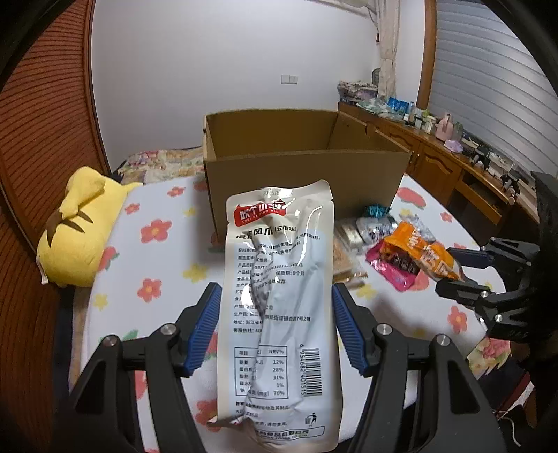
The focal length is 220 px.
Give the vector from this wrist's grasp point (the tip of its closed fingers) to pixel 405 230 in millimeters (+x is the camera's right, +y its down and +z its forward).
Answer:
(126, -36, 53)

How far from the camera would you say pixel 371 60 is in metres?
1.657

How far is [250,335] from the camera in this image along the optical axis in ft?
0.321

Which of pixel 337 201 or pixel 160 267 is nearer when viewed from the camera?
pixel 160 267

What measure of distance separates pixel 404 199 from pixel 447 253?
0.901 ft

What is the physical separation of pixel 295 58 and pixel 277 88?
0.378 meters

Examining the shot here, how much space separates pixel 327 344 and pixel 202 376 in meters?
0.142

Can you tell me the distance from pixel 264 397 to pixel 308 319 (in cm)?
4.5

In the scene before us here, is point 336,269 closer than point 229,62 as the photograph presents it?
Yes

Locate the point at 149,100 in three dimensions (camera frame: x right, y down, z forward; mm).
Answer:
(-1164, -1195, 1425)

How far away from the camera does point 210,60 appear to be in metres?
1.373

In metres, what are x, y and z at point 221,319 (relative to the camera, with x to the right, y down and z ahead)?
(-0.030, 0.048, 0.107)

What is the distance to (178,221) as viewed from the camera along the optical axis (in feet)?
1.029

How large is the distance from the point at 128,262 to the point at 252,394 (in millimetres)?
263

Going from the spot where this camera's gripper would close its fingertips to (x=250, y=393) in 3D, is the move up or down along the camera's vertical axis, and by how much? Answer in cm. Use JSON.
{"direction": "down", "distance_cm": 3.9}

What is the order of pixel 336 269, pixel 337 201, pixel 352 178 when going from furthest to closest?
pixel 337 201
pixel 352 178
pixel 336 269

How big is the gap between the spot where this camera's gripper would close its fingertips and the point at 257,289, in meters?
0.024

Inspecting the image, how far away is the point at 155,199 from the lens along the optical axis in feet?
1.164

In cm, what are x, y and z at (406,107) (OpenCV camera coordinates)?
(118.9, -114.9, 146.8)

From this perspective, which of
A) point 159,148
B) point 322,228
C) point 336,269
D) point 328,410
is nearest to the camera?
point 328,410

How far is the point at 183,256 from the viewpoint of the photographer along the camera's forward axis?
264 millimetres

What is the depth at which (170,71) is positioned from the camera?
1316mm

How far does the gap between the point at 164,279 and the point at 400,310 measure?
295mm

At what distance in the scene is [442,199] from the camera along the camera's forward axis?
1.097m

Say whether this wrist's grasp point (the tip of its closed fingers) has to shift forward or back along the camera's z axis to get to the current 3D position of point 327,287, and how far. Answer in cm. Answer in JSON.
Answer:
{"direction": "back", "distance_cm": 2.0}

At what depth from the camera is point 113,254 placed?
254mm

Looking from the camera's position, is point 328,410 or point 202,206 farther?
point 202,206
